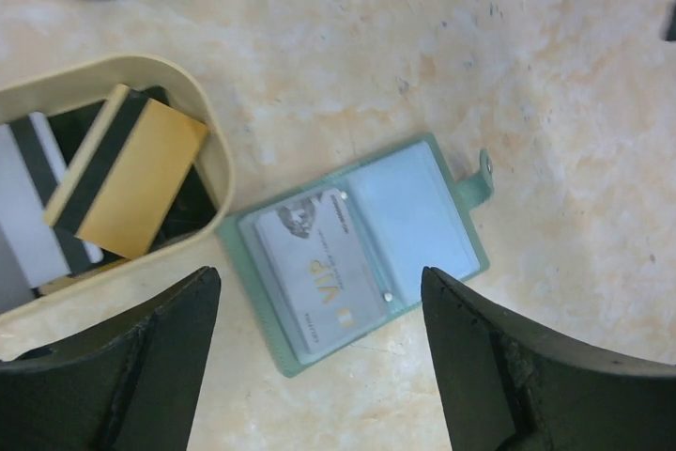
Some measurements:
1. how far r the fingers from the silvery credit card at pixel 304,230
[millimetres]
roughly 95 millimetres
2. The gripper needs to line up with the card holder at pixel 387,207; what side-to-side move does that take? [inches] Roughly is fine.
About 2 inches to the right, I think.
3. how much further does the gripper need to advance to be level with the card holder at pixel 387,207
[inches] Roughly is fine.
Around 4 inches forward.
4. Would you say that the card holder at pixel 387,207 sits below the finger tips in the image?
No.
